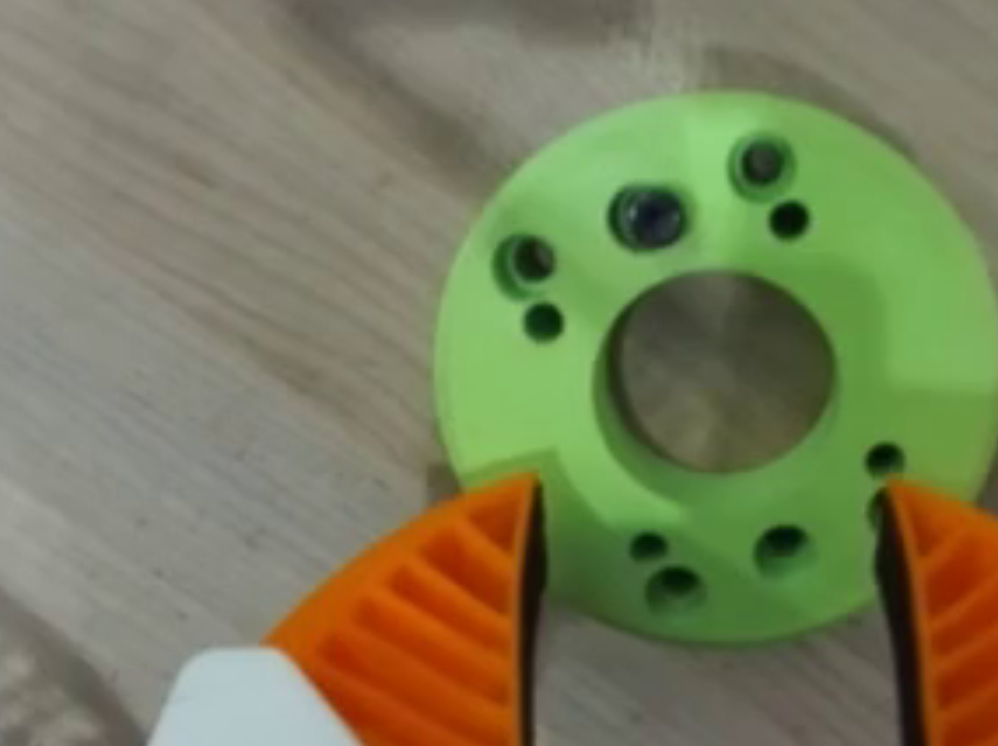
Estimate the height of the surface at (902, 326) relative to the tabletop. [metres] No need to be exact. 0.04 meters
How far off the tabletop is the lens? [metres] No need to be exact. 0.21 meters
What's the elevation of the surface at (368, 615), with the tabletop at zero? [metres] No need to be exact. 0.08 meters
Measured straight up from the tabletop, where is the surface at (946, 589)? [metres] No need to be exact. 0.07 meters
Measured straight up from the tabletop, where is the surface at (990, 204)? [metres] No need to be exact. 0.00 meters
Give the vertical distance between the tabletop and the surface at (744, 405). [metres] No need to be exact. 0.00 meters
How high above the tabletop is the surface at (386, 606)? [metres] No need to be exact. 0.08 meters
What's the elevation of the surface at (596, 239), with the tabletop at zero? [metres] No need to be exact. 0.04 meters
